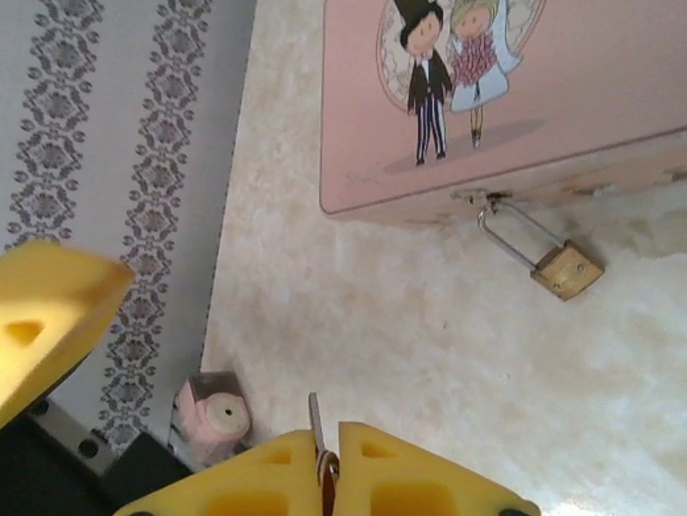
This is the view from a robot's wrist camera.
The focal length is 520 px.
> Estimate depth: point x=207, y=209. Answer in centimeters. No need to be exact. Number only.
73
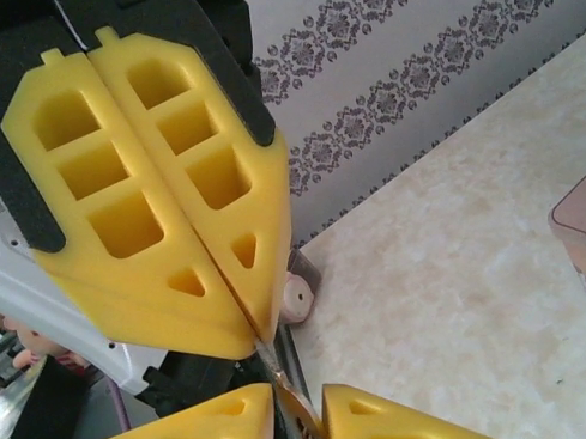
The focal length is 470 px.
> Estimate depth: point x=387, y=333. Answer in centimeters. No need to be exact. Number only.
47
